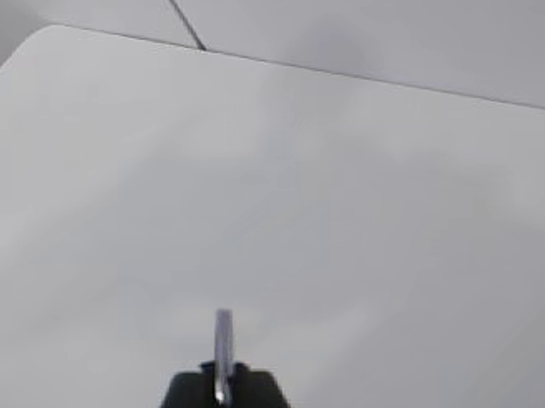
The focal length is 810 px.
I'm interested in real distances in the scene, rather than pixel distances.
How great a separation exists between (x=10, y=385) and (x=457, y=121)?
287 millimetres

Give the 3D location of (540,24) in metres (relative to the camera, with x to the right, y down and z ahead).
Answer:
(0.114, -0.077, 0.364)

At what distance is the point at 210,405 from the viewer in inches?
3.98

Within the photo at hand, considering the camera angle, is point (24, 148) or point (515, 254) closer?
point (515, 254)

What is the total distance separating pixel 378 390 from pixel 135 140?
0.26m

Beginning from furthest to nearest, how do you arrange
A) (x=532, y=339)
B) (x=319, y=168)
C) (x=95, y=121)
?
(x=95, y=121) > (x=319, y=168) > (x=532, y=339)

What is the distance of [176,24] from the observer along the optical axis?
552 millimetres

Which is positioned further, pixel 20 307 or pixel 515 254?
pixel 20 307

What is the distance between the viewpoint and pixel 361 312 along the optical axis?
1.277 feet

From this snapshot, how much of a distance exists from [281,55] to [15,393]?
0.844 feet

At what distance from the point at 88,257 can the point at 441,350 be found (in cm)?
23.2

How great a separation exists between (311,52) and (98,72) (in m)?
0.20

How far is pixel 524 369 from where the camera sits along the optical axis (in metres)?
0.34

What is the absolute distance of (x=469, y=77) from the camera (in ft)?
1.39

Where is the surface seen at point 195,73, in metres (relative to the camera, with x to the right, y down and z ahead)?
(-0.053, -0.088, 0.556)

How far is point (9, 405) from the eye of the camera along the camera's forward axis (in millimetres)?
447

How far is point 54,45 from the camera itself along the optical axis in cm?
66.1

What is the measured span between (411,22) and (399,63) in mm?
39

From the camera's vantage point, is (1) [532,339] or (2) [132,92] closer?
(1) [532,339]

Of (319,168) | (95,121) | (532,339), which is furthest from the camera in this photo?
(95,121)

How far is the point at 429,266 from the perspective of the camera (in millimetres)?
388

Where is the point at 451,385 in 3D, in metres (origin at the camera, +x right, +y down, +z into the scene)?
(0.076, 0.078, 0.349)

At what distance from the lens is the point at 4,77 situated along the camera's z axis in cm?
66.9
